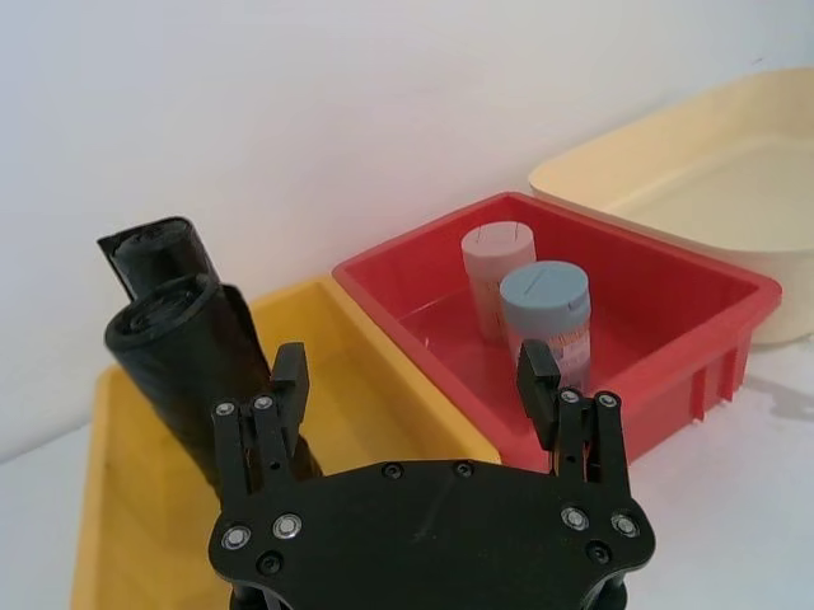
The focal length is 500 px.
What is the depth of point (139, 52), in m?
0.350
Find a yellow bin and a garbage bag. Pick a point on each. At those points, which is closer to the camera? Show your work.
Yellow bin: at (126, 508), depth ≈ 26.9 cm
Garbage bag: at (177, 355), depth ≈ 17.9 cm
Comparison: 17.9 < 26.9
Closer: garbage bag
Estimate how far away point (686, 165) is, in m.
0.540
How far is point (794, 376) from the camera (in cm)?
28.9
